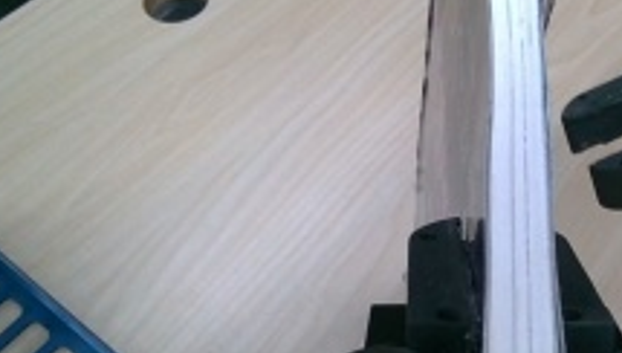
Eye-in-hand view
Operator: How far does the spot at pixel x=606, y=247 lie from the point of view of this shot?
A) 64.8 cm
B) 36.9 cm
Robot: B)
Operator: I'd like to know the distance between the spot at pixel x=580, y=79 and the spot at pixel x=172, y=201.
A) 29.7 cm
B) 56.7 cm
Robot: A)
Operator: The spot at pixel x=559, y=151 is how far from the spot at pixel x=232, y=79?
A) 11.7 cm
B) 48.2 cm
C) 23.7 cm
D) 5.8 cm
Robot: C)
